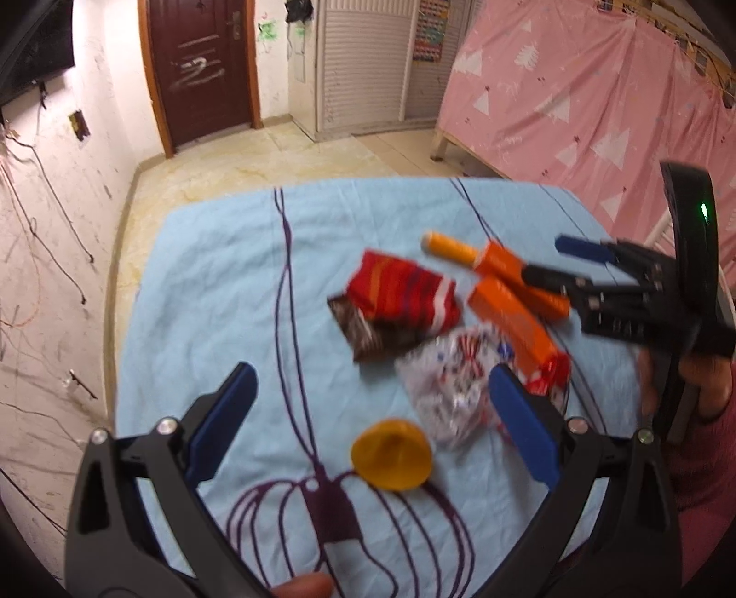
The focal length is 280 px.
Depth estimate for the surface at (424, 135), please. approx. 2.135 m
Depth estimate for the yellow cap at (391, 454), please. approx. 0.124 m
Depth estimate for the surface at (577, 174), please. approx. 1.047 m
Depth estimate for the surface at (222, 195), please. approx. 1.474 m
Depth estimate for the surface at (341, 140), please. approx. 1.948 m
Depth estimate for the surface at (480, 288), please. approx. 0.201 m
